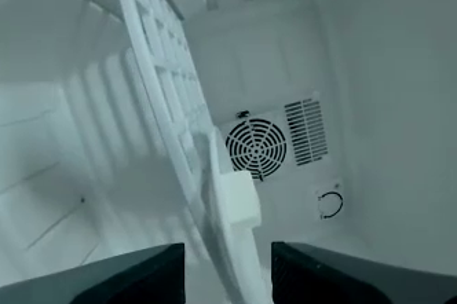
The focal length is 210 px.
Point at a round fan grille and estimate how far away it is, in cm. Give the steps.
Position in the image: (255, 143)
Opposite edges: (248, 120), (267, 175)
Span in the image = √((267 - 248)² + (175 - 120)²) = 58 px
Physical span ≈ 8.5 cm
Distance = focal length · physical span / span in the image = 210 · 8.5 / 58 = 30.8 cm
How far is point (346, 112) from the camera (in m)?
0.268
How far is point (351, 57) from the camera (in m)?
0.222
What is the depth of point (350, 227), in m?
0.308
